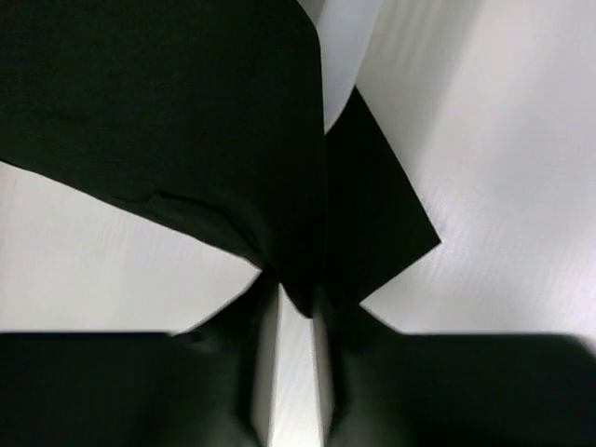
How far does the camera sit from the spot at pixel (x=25, y=267)?
[A] 15.5 in [B] 9.5 in [C] 5.9 in
B
How far does the camera sit from the spot at pixel (x=264, y=366)?
[A] 6.0 in [B] 3.1 in [C] 11.8 in
B
How far does the camera sit from the spot at pixel (x=575, y=304)?
[A] 14.4 in [B] 7.1 in
B
How far does the camera sit from the spot at pixel (x=502, y=257)?
[A] 10.4 in [B] 7.2 in
B
